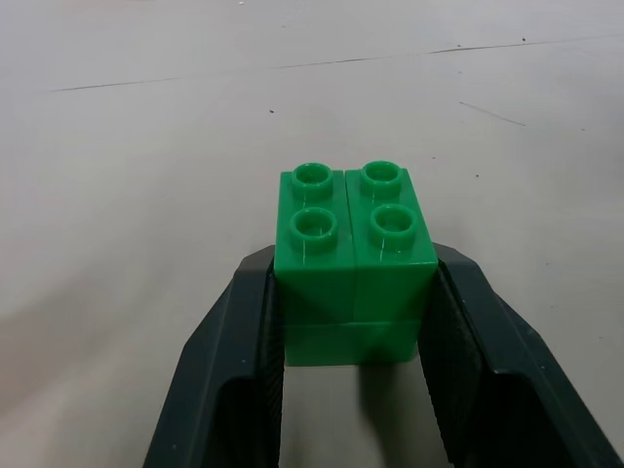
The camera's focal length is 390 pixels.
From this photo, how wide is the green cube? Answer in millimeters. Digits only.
32
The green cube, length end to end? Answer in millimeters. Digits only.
47
